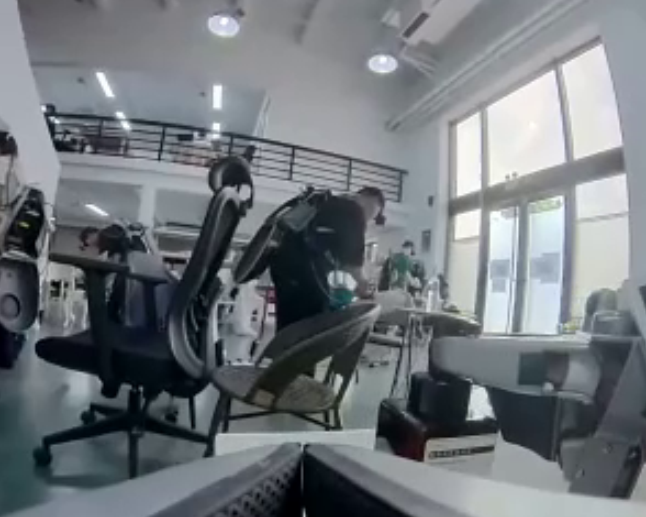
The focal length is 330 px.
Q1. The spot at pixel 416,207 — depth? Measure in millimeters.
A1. 6533 millimeters, roughly.

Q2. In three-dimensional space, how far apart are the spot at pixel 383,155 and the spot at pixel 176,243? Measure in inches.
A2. roughly 175.4 inches

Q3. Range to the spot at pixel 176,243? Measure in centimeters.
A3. Somewhere near 573.5 centimeters.

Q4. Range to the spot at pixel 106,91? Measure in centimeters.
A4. The camera is 535.9 centimeters from the spot at pixel 106,91.

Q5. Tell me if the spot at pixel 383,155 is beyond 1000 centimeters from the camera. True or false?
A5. False

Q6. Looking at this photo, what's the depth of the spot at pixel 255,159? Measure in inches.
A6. The spot at pixel 255,159 sits about 239.0 inches away.

